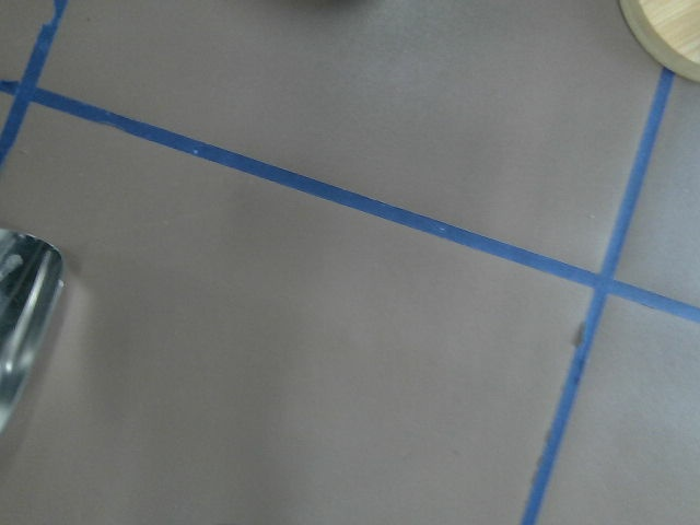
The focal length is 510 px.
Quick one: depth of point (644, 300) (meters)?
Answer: 0.350 m
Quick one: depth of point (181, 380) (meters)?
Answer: 0.324 m
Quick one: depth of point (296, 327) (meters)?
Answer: 0.331 m
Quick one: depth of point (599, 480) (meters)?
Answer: 0.344 m
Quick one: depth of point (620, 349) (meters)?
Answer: 0.348 m
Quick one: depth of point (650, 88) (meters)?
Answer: 0.354 m
